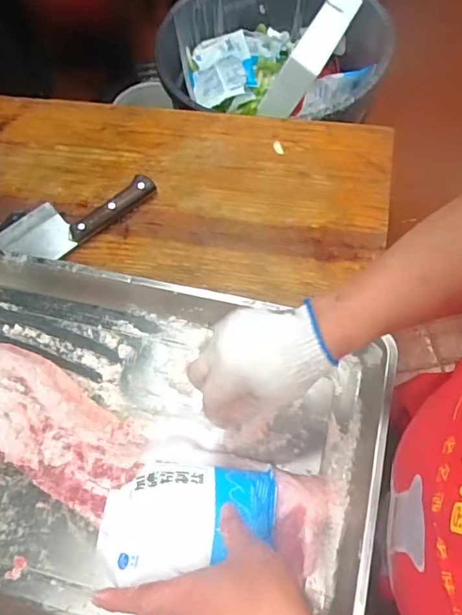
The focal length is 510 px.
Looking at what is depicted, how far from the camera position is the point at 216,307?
2.023ft

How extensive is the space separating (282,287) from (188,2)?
32.77 inches

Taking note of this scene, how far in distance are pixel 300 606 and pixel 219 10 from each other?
1.275 meters

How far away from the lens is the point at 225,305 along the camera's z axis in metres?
0.613

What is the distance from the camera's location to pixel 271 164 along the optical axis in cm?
86.0

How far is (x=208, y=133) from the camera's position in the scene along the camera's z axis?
91.2 cm

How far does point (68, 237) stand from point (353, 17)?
0.788 meters

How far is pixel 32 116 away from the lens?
3.245 ft

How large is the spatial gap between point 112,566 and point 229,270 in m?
0.453

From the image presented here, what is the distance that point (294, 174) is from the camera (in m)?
0.841

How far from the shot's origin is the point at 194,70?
118.3 cm

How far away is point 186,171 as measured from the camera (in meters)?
0.880

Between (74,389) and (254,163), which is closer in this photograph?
(74,389)

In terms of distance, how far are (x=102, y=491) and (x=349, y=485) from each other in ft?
0.845

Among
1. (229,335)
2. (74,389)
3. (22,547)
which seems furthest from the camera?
(74,389)

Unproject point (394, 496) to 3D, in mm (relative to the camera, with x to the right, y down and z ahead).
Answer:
(131, 151, 404)

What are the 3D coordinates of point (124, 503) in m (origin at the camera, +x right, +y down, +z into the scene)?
(-0.099, 0.183, 0.475)

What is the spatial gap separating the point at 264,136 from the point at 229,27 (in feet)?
1.729

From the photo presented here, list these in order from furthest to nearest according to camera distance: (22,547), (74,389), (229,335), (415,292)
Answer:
(74,389) → (22,547) → (229,335) → (415,292)

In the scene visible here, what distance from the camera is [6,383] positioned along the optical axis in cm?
58.5

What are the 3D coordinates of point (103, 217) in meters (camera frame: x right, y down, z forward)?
(-0.205, -0.145, 0.826)

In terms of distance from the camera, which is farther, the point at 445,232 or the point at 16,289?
the point at 16,289
